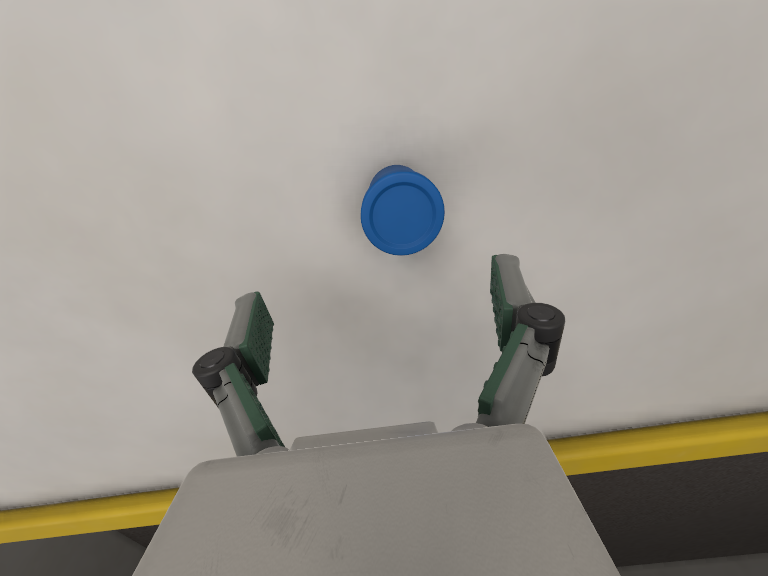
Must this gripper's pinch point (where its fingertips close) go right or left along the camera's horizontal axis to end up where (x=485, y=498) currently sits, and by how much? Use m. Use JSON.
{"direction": "right", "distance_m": 0.021}

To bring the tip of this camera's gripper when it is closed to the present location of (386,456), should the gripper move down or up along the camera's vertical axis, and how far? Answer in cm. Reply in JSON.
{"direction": "down", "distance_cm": 3.1}

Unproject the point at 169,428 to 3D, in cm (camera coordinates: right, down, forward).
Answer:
(-27.2, 17.8, 34.8)

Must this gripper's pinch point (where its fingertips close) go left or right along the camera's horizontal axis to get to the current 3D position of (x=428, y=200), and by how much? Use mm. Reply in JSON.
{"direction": "right", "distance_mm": 29}

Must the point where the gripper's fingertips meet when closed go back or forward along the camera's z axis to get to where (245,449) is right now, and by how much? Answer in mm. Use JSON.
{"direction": "back", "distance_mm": 76}

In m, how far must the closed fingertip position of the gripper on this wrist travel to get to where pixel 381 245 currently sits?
0.03

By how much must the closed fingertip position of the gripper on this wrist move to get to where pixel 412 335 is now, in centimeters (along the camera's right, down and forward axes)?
(3.3, 4.6, 12.2)

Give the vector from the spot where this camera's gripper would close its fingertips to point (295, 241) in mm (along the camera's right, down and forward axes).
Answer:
(-68, -41, 67)

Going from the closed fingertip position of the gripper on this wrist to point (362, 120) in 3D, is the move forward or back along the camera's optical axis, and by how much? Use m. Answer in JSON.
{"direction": "forward", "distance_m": 0.025}

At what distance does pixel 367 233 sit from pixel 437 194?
0.04 m

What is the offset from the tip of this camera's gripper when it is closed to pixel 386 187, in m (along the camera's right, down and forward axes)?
(0.006, -0.057, -0.010)

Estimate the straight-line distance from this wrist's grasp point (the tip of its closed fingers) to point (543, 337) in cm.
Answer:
8.7

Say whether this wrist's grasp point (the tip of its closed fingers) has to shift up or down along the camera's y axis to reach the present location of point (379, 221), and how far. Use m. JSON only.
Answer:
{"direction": "up", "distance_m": 0.041}

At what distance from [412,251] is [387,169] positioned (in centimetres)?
6.3

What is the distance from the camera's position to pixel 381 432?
0.06 m

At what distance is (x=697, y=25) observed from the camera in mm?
163

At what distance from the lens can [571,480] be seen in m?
2.13

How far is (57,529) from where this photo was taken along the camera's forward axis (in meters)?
0.42

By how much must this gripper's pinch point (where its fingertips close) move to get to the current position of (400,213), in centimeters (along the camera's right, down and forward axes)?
(1.4, -4.5, -0.1)

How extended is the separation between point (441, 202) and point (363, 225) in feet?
0.15
